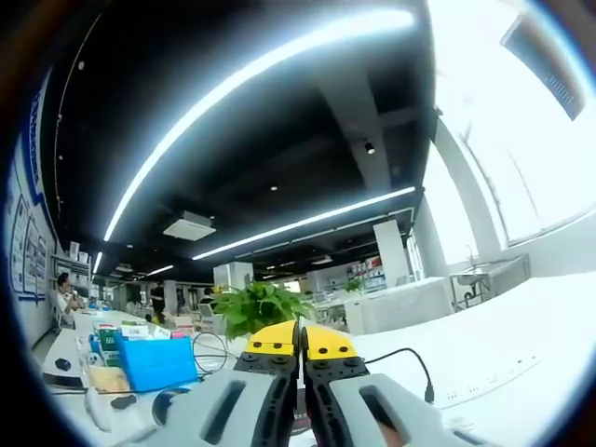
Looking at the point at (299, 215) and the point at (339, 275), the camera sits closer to the point at (299, 215).
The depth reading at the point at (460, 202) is 2.11 m.
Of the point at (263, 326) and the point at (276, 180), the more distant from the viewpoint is the point at (276, 180).
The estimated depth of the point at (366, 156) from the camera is 2.71 m.
